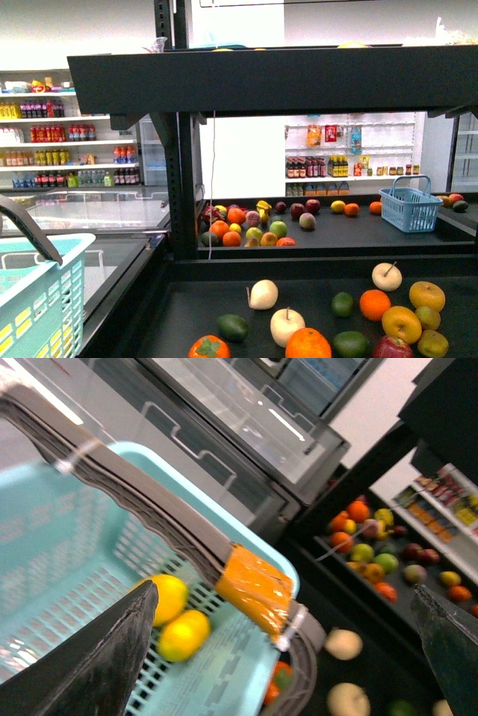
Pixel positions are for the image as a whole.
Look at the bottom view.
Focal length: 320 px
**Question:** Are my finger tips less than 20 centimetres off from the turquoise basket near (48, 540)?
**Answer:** no

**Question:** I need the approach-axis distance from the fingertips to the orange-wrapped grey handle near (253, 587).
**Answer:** Approximately 7 centimetres.

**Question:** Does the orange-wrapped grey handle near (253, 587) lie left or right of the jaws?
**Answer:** Should be left.

